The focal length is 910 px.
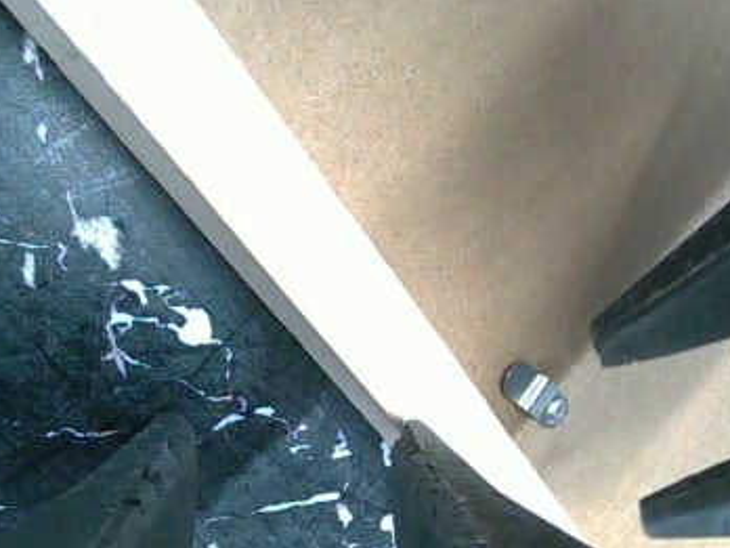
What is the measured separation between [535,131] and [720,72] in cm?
4.7

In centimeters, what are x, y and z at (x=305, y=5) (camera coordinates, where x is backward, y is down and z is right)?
(-12.7, -3.7, -0.8)

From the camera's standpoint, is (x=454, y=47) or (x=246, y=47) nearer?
(x=246, y=47)

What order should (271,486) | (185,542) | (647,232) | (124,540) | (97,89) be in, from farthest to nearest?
(647,232) → (271,486) → (185,542) → (97,89) → (124,540)

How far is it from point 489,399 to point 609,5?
0.240 feet

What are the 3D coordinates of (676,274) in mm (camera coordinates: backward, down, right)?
(-156, 0, 52)

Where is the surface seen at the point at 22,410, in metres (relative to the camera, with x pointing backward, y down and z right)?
(-0.130, 0.020, -0.051)

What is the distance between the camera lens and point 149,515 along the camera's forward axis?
0.335 ft

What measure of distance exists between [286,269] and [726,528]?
0.08 metres

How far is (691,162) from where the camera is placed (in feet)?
0.61

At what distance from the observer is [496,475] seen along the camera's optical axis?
167mm

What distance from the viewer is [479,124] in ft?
0.50

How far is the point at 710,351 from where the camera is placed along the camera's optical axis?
0.21 meters

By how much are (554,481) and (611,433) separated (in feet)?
0.06

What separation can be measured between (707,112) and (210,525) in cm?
12.4

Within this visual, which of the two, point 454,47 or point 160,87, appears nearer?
point 160,87

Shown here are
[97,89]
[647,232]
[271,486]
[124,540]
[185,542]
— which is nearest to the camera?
[124,540]

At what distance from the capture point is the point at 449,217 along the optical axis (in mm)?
155

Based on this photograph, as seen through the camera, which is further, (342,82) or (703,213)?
(703,213)

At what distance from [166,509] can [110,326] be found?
0.03 meters

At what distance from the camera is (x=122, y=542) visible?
90 mm

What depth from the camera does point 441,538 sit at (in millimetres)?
95

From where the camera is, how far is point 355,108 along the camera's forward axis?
0.14 metres
